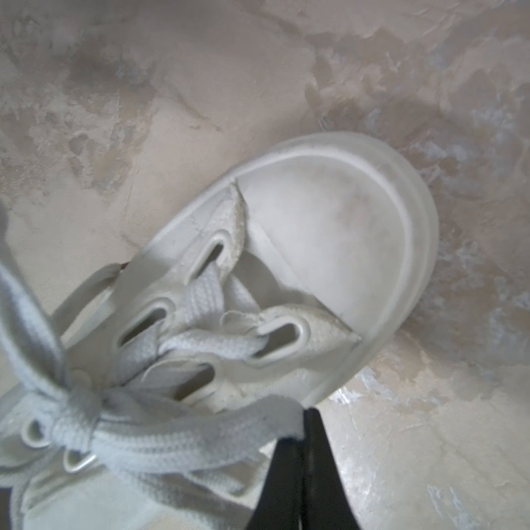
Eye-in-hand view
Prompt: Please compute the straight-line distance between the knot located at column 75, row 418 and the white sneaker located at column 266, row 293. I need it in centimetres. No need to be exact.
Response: around 6 centimetres

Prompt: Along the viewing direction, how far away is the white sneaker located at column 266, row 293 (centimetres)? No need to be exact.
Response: around 11 centimetres

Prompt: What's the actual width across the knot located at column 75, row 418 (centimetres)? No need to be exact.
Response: around 1 centimetre

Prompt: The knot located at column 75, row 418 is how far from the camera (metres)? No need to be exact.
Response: around 0.08 metres

